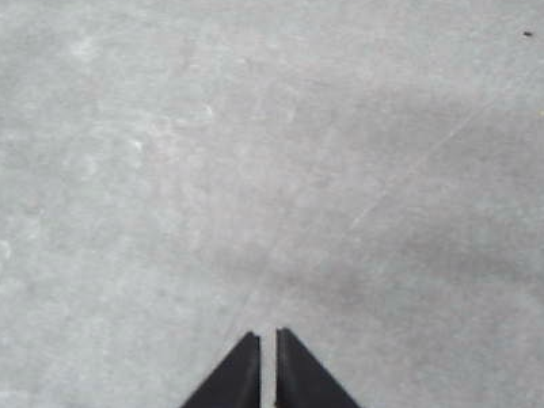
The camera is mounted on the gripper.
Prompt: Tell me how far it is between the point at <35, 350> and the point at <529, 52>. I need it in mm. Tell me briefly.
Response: The distance of the point at <35, 350> from the point at <529, 52> is about 299 mm.

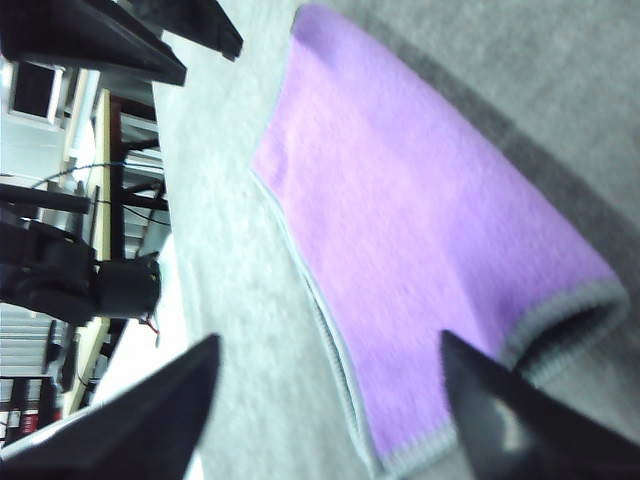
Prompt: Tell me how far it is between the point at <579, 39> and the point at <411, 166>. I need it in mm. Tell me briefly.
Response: The distance of the point at <579, 39> from the point at <411, 166> is about 68 mm.

